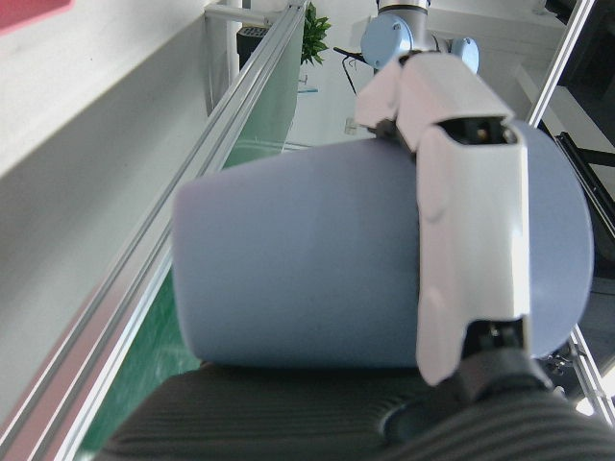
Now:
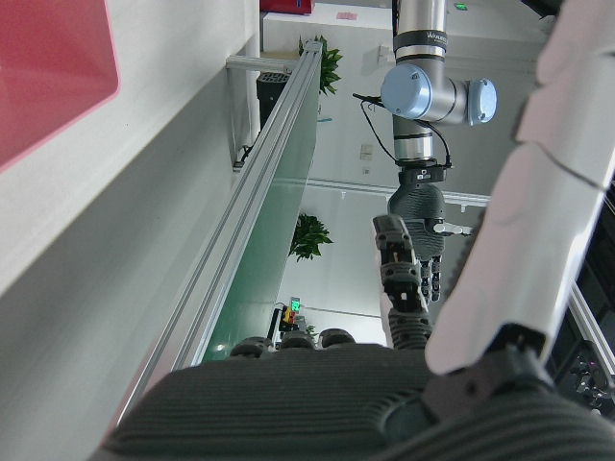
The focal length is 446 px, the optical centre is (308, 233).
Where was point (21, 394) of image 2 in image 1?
out of view
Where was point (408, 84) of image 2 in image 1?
[389, 35]
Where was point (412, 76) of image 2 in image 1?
[394, 26]
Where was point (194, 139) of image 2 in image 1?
[167, 88]
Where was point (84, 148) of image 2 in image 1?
[41, 77]
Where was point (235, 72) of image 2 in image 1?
[215, 22]
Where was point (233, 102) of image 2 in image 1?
[212, 55]
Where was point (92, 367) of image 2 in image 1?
[50, 312]
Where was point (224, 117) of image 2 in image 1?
[201, 70]
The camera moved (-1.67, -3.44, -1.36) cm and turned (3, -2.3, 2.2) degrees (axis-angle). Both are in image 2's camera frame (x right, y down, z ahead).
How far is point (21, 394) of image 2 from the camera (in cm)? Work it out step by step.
Match in image 1: out of view, so can't triangulate
Depth by eye ≈ 45.4 cm
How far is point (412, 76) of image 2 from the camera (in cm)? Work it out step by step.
Match in image 1: (394, 26)
Lens distortion: small
Without the rotation = (394, 26) rotated by (-3, 2.3, -2.2) degrees = (403, 49)
Shift in y = 49 - 76 = -27 px
Pixels from centre = 49 - 233 = -184 px
Depth = (focal length × move down - pixels from centre × move ahead) / shift = (446 × (-3.44) - (-184) × (-1.36)) / (-27) = (-1534.24 - 250.24) / (-27) = -1784.48 / (-27) = 66.1 cm
